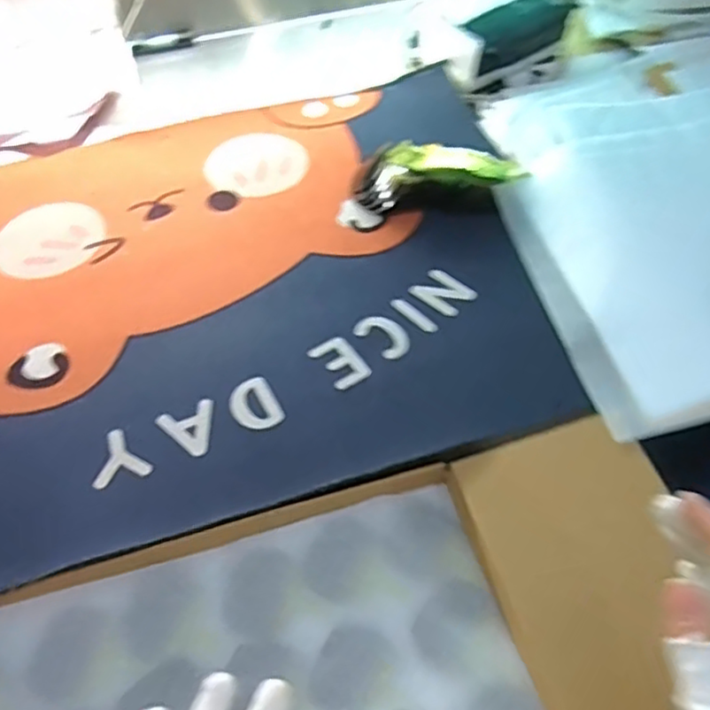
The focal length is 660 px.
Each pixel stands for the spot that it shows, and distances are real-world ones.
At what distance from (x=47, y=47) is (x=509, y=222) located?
546 mm

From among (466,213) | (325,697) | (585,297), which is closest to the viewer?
(325,697)

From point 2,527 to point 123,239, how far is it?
26.5 centimetres

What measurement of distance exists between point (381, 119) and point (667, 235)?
30.6 centimetres

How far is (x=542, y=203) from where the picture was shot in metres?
0.58

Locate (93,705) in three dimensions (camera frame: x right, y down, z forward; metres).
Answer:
(-0.167, 0.223, 0.421)

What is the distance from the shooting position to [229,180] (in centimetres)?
62.7

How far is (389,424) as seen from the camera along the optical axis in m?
0.49

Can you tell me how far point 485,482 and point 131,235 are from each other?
37.5 centimetres

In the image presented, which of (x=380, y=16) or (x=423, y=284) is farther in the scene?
(x=380, y=16)

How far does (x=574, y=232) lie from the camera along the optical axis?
56.3 centimetres

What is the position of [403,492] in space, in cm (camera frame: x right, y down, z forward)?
(3.6, 10.2, 49.0)

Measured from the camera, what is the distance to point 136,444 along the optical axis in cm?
48.2

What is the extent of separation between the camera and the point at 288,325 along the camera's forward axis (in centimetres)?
53.4

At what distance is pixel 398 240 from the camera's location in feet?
1.94

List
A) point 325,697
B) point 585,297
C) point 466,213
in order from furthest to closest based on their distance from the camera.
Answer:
point 466,213 → point 585,297 → point 325,697

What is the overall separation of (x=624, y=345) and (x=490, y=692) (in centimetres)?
26.9

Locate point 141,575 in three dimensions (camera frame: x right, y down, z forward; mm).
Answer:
(-149, 154, 461)

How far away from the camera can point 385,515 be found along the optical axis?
480 millimetres

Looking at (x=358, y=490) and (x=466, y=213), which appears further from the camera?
(x=466, y=213)

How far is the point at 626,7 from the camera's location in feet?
2.41

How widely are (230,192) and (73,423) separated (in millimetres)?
259

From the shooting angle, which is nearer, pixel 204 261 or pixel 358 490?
pixel 358 490
